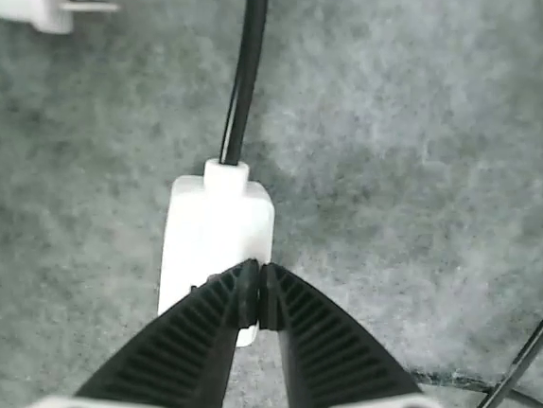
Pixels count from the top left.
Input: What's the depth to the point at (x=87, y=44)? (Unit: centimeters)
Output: It's about 11.5 centimeters away.
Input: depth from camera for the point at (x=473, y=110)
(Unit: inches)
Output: I'd estimate 4.6 inches.
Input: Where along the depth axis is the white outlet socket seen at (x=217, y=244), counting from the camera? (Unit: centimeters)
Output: 11.9 centimeters.
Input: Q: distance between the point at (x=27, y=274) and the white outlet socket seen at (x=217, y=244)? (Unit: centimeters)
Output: I get 7.3 centimeters.
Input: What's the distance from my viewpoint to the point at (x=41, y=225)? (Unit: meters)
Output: The camera is 0.139 meters from the point at (x=41, y=225).
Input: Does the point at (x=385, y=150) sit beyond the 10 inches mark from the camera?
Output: No
